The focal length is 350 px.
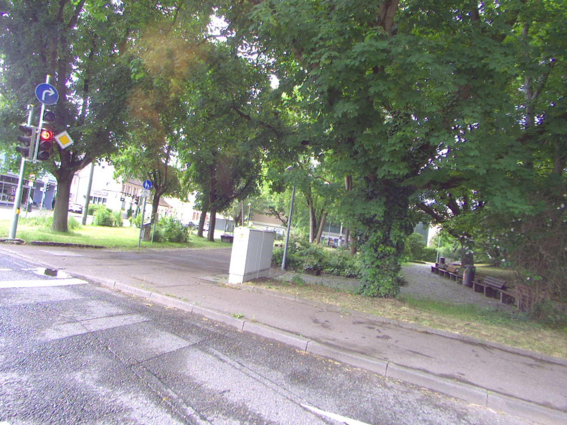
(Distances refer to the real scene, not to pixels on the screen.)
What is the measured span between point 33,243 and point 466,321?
12080 mm

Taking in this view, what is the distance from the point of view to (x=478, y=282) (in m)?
18.3

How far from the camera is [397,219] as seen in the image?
28.1 feet

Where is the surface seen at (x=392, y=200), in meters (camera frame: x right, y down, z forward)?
(2.61, -0.27, 8.59)

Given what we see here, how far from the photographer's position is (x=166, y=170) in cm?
3004

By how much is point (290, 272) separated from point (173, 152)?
2128 centimetres

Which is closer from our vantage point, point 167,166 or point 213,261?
point 213,261

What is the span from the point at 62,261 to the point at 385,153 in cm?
793

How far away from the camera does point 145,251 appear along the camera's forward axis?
47.4 ft

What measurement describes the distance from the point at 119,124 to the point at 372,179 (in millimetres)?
11635

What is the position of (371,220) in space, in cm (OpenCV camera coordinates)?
(219, 21, 890)

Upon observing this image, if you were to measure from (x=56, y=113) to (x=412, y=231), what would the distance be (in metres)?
13.4

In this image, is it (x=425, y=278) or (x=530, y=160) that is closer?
(x=530, y=160)

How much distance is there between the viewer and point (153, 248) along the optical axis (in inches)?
633

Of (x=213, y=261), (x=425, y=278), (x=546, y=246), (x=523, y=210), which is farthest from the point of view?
(x=425, y=278)

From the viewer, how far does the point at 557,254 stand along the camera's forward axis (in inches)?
308

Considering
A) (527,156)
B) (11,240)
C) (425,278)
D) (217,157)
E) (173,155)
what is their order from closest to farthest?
(527,156), (11,240), (425,278), (217,157), (173,155)

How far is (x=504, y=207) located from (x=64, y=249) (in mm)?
11838

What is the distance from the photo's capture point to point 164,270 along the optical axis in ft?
31.0

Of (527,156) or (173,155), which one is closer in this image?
(527,156)

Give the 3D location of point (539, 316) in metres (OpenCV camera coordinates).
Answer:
(5.72, 2.25, 8.11)

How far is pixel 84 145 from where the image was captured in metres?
13.8

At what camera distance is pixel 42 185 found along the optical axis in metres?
43.6
